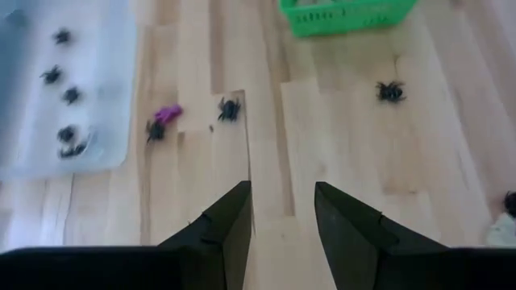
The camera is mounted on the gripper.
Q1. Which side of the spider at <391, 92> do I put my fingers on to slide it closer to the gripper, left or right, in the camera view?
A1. Right.

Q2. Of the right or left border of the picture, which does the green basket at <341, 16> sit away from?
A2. Left.

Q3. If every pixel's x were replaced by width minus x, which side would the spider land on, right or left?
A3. Left.

